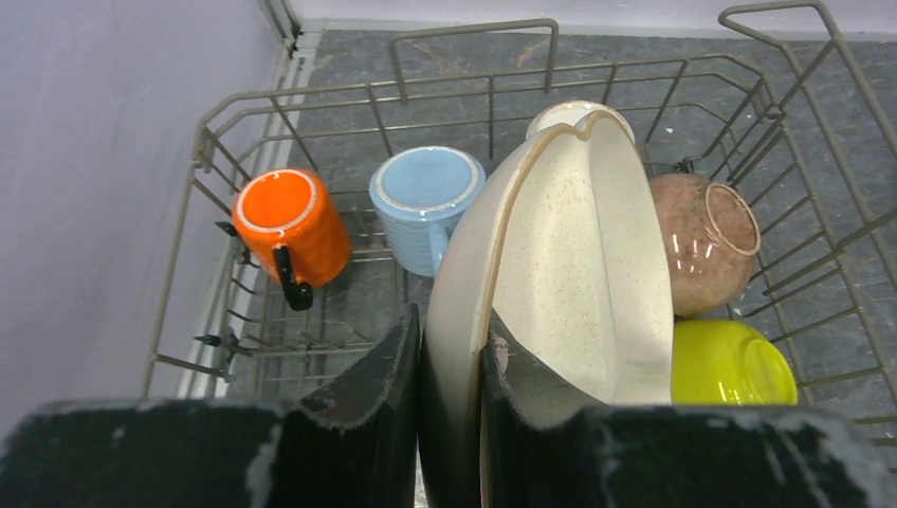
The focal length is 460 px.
Which side of the light-blue mug near 427,182 is the inner side, facing the orange mug near 288,222, in the image, left or right?
=> left
If this photo were rotated 90 degrees clockwise, would the light-blue mug near 427,182 be below or above the orange mug near 288,222?
=> below
